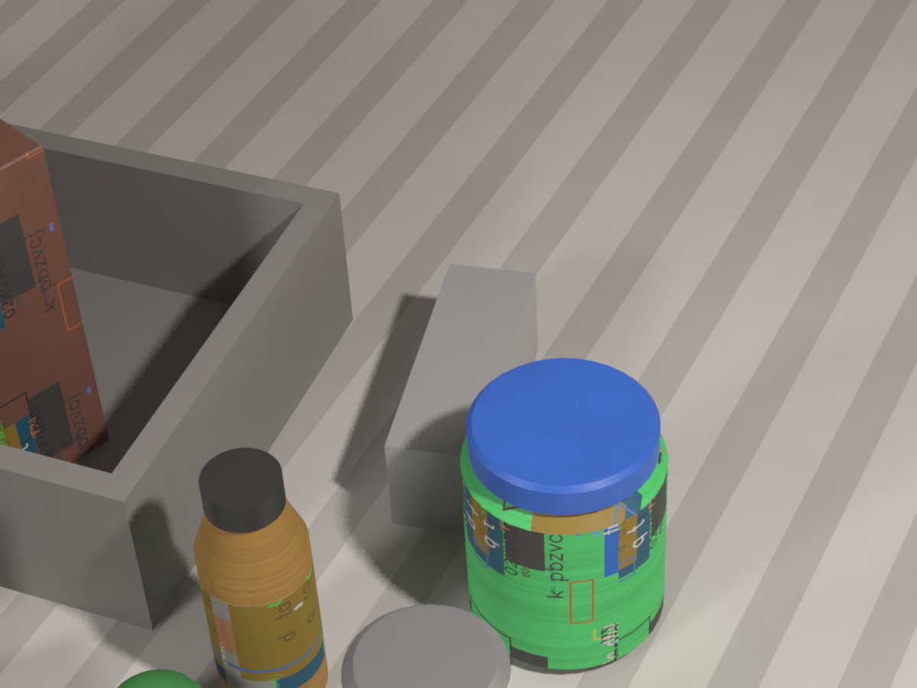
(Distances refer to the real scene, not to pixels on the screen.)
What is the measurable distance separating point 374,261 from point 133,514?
247mm

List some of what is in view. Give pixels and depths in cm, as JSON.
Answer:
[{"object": "jar", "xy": [565, 511], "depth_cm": 74.3}]

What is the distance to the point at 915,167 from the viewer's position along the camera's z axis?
1.032m

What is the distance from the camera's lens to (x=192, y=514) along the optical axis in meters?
0.841

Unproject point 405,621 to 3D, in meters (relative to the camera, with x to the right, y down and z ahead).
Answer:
(-0.017, 0.088, 0.652)

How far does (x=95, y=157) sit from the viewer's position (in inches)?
37.18

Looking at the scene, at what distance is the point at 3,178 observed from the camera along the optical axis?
794mm

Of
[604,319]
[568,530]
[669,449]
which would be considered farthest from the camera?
[604,319]

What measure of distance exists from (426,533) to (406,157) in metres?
0.264

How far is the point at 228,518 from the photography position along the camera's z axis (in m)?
0.728

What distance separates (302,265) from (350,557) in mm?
131

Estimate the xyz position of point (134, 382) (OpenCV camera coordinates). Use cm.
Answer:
(-14.7, 1.8, 93.6)

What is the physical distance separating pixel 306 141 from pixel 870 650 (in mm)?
425

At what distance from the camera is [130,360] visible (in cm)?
94.7

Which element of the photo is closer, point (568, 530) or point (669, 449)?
point (568, 530)

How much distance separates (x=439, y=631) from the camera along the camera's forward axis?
0.649 m

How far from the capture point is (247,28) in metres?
1.155

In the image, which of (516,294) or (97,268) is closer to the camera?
(516,294)
